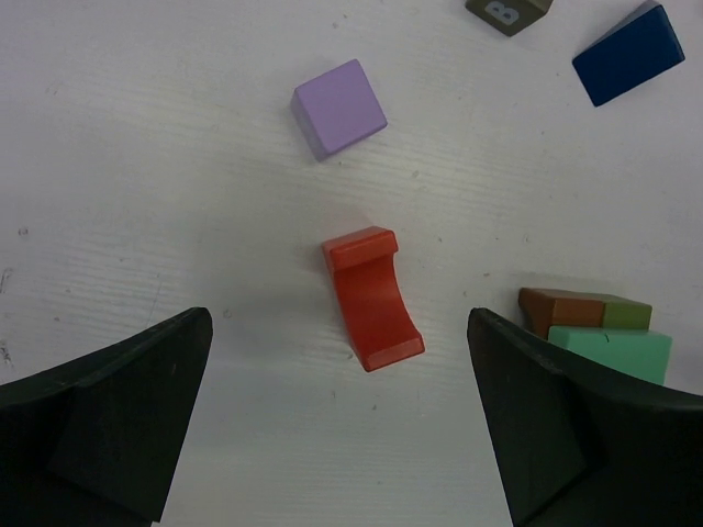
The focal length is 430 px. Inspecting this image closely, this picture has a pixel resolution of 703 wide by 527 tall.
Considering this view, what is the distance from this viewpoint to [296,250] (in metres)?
0.205

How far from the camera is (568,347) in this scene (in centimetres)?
19.6

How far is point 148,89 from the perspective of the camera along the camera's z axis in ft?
0.597

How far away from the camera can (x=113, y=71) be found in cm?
17.8

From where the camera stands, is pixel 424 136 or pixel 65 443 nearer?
pixel 65 443

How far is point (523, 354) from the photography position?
96mm

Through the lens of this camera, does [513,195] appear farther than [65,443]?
Yes

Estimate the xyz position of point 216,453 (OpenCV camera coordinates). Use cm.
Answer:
(-7.0, 9.2, 21.0)

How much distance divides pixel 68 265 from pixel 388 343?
145 millimetres

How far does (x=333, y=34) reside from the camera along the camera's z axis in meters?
0.195

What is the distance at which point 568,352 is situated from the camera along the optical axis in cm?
9.7

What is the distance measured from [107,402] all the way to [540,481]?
0.312ft

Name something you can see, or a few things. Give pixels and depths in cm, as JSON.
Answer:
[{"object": "red-orange arch block", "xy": [375, 301], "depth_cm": 20.5}]

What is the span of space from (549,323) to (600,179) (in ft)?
0.293

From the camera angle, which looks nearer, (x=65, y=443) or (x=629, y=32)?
(x=65, y=443)

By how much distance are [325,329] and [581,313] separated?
12.7 cm

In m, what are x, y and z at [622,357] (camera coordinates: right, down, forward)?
(0.125, 0.043, 0.201)

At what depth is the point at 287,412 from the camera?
21.5 cm
